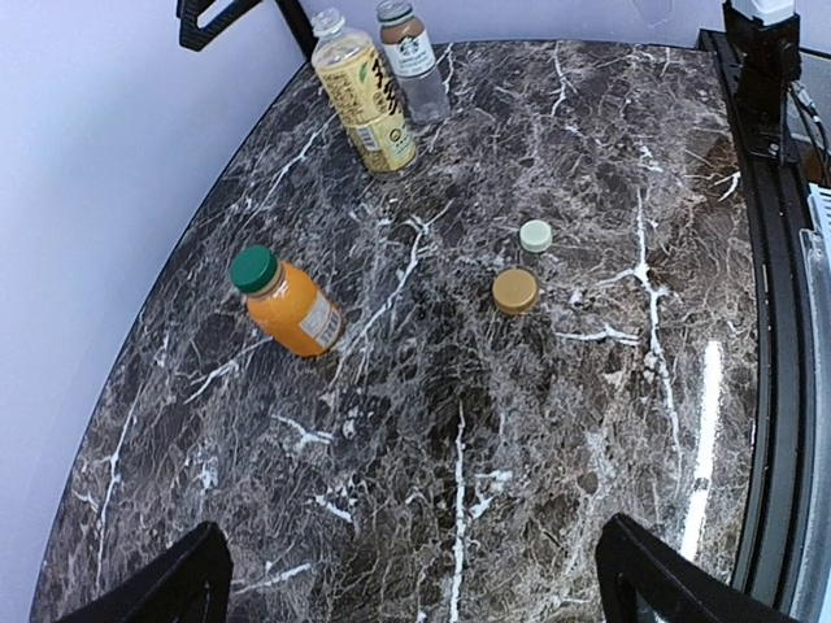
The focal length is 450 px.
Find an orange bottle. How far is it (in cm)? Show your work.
Pixel: (296, 310)
Endpoints: (257, 326), (310, 278)
Size in the image = √((310 − 257)² + (326 − 278)²) = 72 px
True size ≈ 6.1 cm
Depth = focal length × true size / size in the image = 450 × 6.1 / 72 = 38.1 cm
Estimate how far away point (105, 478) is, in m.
0.427
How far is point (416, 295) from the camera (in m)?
0.416
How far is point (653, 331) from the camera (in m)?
0.327
